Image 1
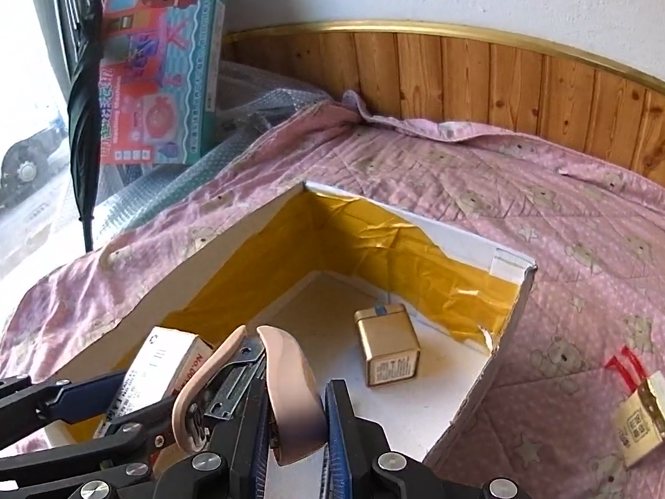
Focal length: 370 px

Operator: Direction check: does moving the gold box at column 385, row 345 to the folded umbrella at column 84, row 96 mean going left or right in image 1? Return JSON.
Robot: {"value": "left"}
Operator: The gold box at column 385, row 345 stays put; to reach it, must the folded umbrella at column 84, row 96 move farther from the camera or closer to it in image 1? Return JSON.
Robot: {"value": "closer"}
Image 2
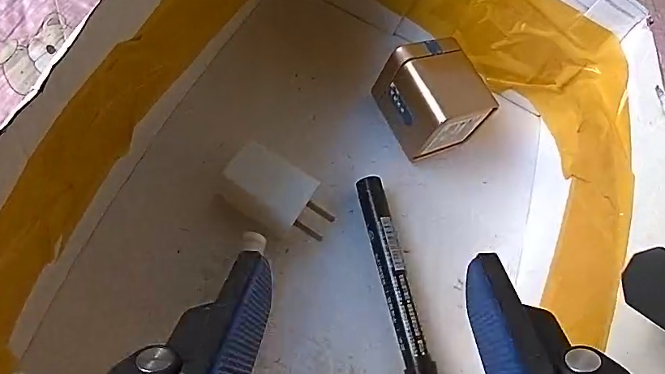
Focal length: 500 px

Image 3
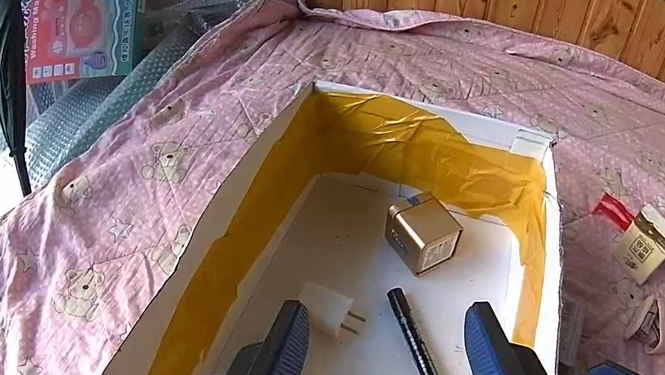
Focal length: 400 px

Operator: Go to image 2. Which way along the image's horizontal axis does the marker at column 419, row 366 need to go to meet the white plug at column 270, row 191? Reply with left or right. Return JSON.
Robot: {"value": "left"}
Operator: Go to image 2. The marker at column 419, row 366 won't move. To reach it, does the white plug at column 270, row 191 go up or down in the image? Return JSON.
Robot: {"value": "down"}
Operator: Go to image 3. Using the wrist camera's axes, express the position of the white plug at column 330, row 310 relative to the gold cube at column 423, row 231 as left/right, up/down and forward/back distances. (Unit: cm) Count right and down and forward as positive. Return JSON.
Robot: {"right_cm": -7.6, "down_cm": 6.1, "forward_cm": -2.7}
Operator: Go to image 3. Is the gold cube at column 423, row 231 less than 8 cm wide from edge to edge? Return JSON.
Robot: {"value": true}
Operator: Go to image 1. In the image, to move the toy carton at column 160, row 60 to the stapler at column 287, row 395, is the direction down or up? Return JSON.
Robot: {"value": "down"}
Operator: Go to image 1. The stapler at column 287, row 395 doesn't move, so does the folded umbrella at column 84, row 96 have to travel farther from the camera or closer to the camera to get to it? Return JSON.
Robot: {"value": "closer"}
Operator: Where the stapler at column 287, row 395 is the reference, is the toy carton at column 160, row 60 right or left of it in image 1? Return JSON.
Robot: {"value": "left"}
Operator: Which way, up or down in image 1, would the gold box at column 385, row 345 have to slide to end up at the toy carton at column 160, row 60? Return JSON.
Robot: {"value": "up"}
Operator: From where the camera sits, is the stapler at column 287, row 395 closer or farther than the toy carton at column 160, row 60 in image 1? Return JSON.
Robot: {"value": "closer"}
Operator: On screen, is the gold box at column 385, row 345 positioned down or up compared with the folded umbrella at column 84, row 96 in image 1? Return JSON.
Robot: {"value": "down"}
